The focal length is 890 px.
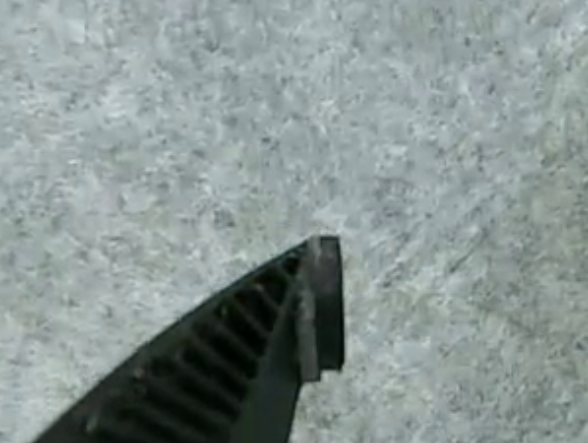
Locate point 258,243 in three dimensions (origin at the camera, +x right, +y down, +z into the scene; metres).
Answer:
(-0.007, 0.004, 0.190)

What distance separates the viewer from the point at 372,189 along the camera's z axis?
0.604 ft

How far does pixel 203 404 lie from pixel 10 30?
10.9cm

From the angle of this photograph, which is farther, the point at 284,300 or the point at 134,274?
the point at 134,274

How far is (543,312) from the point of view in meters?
0.189

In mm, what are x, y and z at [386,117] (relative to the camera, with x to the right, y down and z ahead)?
(19, -21, 179)

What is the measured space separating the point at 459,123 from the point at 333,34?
3.1 centimetres

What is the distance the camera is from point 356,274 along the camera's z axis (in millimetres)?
191

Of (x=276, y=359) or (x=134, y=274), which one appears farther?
(x=134, y=274)

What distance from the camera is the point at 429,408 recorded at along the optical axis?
0.656 ft

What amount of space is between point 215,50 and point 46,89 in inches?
1.40

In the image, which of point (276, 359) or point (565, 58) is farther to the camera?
point (565, 58)

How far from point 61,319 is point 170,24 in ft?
0.225

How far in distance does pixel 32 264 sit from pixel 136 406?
0.108 m

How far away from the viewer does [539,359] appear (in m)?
0.193

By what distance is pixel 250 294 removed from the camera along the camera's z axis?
120 mm

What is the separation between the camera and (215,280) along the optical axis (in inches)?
7.59

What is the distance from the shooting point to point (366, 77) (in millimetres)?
177

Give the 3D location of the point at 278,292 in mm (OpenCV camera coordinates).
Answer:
(-2, 9, 123)

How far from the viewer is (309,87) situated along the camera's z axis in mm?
179
